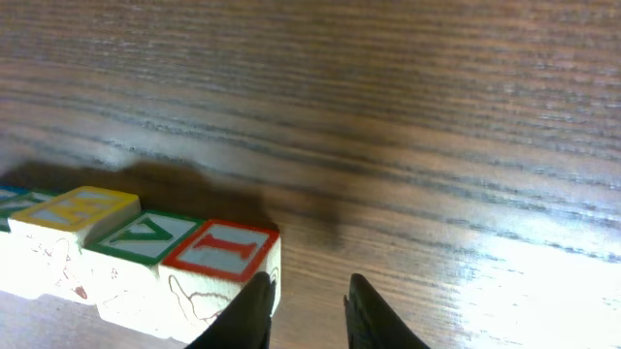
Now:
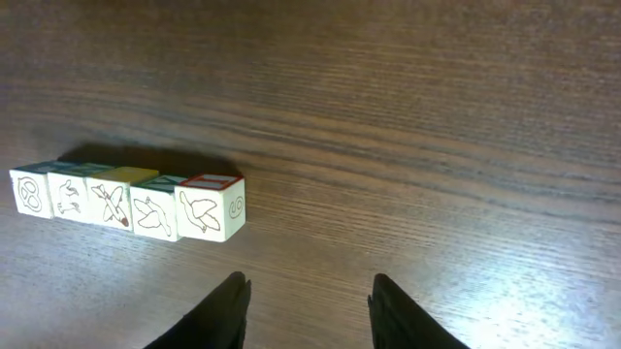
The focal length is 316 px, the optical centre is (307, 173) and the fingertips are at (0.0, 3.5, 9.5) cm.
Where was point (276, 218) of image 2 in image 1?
[332, 291]
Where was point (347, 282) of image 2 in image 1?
out of view
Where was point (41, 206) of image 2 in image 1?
out of view
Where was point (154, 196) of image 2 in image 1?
[125, 269]
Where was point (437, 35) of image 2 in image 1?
out of view
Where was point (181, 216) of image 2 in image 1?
[174, 310]
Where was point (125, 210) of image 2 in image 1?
[79, 277]
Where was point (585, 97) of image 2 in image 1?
out of view
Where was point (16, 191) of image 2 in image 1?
out of view
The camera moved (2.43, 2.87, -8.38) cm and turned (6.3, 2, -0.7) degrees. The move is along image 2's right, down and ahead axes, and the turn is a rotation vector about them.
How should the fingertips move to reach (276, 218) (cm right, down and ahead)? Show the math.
Match in image 1: (332, 291)
Lens distortion: small
Without the rotation = (332, 291) rotated by (-6.3, -2, 0.7) degrees = (320, 332)
Shift in y = 332 - 218 = 114 px
Pixels from centre = 332 - 173 = 159 px
Depth = (focal length * move down - pixels from centre * move ahead) / shift = (316 * 2.87 - 159 * (-8.38)) / 114 = (906.92 - (-1332.42)) / 114 = 2239.34 / 114 = 19.6 cm
Right of the camera = (x - centre x) * depth / focal length = (276 - 307) * 19.6 / 316 = -1.9 cm
Down from the camera = (y - centre y) * depth / focal length = (218 - 173) * 19.6 / 316 = 2.8 cm
Offset = (right, down, depth) - fingertips = (-1.9, 2.8, 19.6) - (0.0, 3.5, 9.5) = (-1.9, -0.7, 10.1) cm
Between the fingers? no
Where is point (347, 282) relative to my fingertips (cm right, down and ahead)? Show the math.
Match in image 1: out of view, so can't triangulate
Depth by eye ≈ 19.4 cm
Right of the camera = (x - centre x) * depth / focal length = (347 - 307) * 19.4 / 316 = 2.5 cm
Down from the camera = (y - centre y) * depth / focal length = (282 - 173) * 19.4 / 316 = 6.7 cm
Offset = (right, down, depth) - fingertips = (2.5, 6.7, 19.4) - (0.0, 3.5, 9.5) = (2.5, 3.2, 9.9) cm
Between the fingers? no
